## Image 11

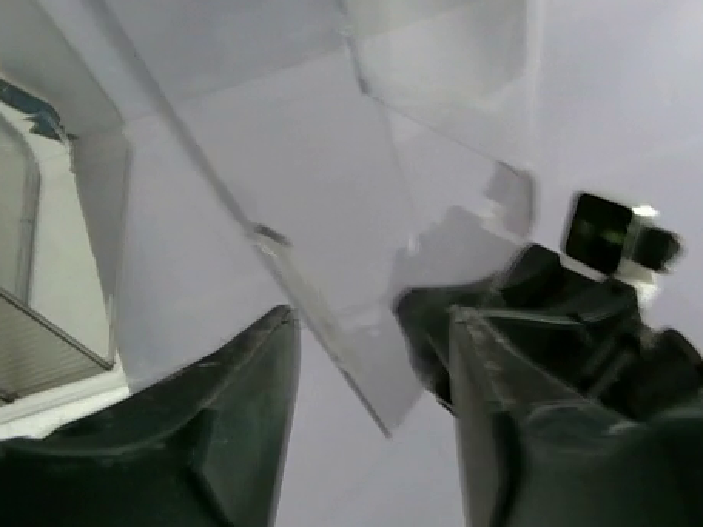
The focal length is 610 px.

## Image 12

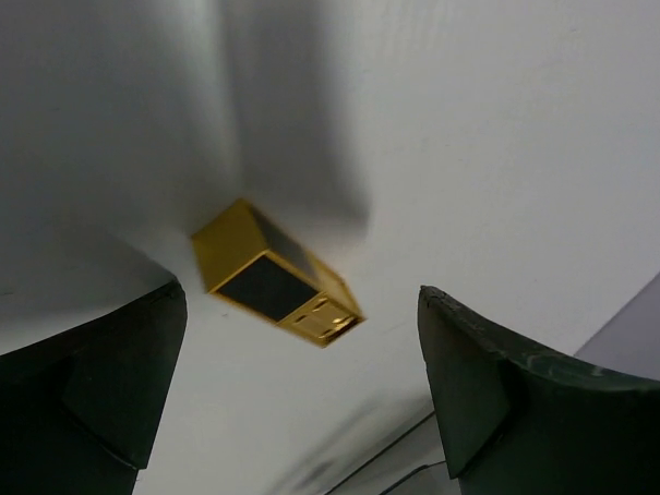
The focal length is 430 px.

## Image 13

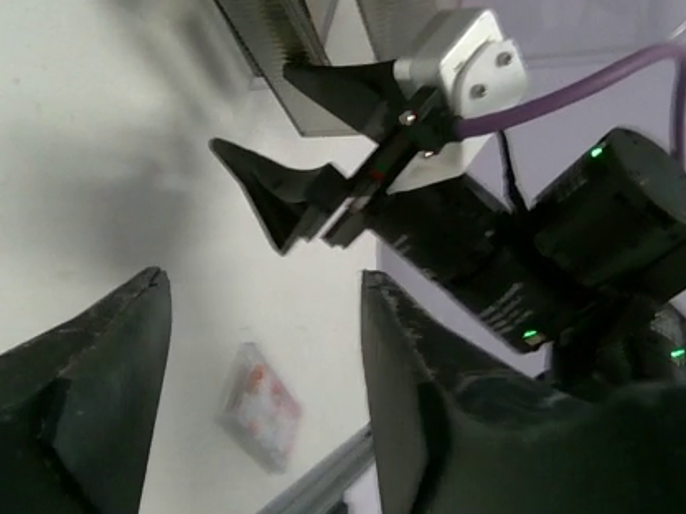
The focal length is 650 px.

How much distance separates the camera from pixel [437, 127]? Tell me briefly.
It's roughly 26.5 centimetres from the lens.
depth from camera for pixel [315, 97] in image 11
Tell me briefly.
74.2 centimetres.
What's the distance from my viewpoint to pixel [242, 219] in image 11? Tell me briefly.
It's roughly 72.7 centimetres from the lens.
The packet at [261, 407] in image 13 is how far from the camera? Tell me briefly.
Roughly 54.0 centimetres.
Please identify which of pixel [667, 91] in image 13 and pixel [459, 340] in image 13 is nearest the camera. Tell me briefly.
Looks like pixel [459, 340] in image 13.
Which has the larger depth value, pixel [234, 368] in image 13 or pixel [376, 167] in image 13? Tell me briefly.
I'd go with pixel [234, 368] in image 13.
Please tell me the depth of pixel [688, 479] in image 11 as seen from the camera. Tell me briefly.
3.5 centimetres from the camera.
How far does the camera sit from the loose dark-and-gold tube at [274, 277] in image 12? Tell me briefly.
Approximately 13.0 centimetres.
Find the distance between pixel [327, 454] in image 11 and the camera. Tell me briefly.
The depth is 68.9 centimetres.
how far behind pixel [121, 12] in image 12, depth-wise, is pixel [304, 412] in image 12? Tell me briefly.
Around 20.8 centimetres, I think.
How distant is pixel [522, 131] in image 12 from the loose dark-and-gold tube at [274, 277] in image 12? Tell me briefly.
approx 11.1 centimetres
